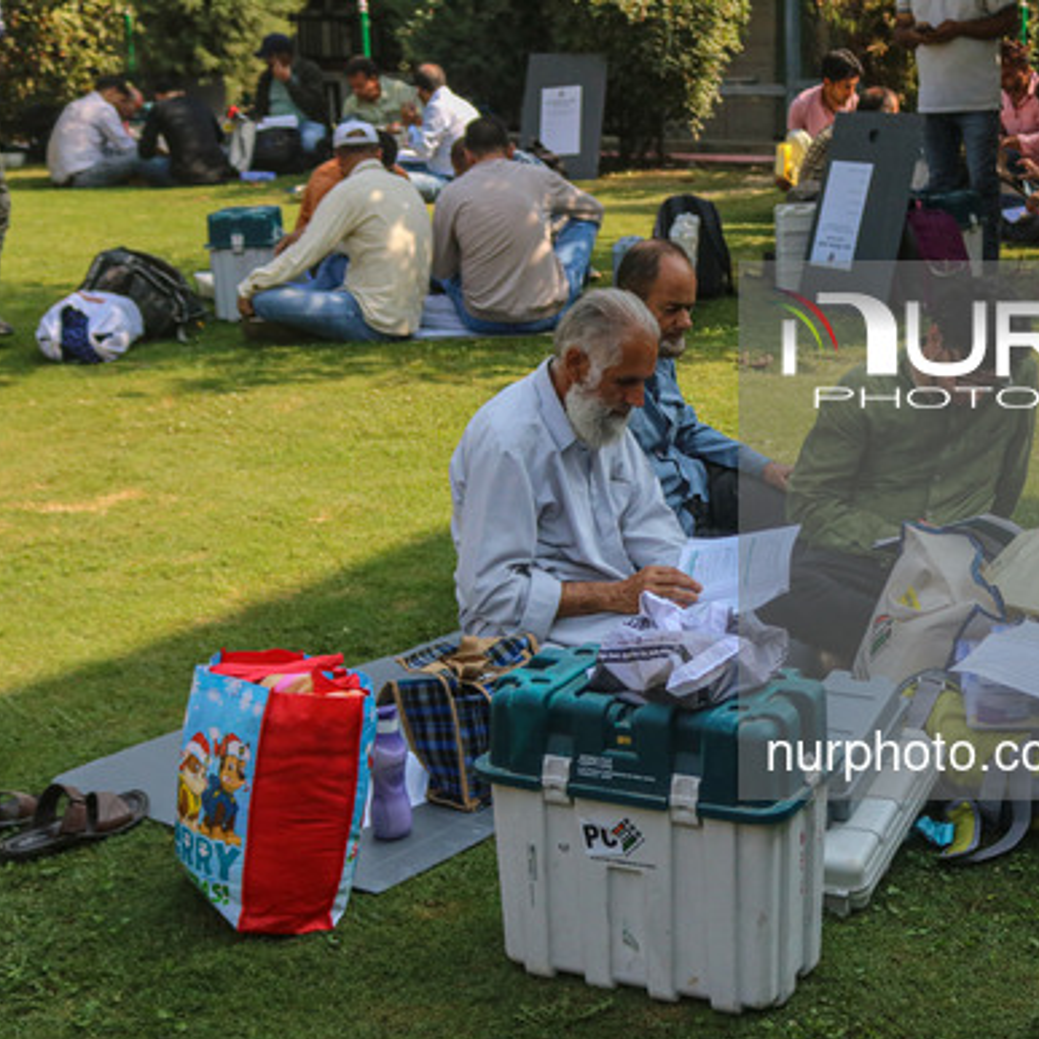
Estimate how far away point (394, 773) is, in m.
4.035
